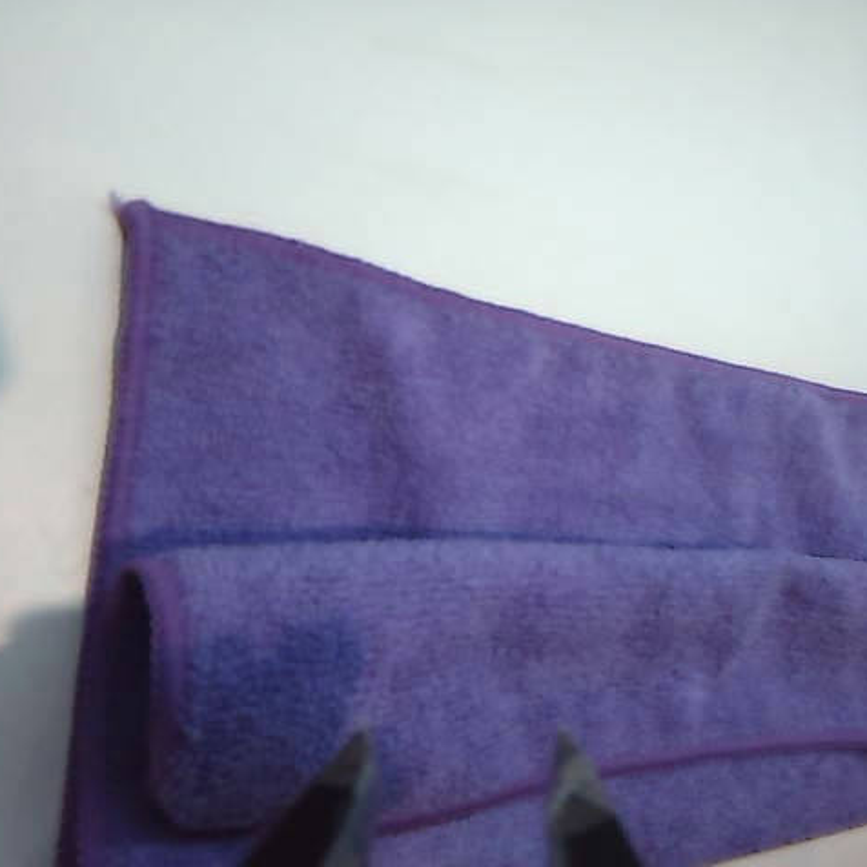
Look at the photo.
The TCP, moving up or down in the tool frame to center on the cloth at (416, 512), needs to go 3.3 centimeters down.
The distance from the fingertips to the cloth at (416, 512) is 10.6 centimeters.
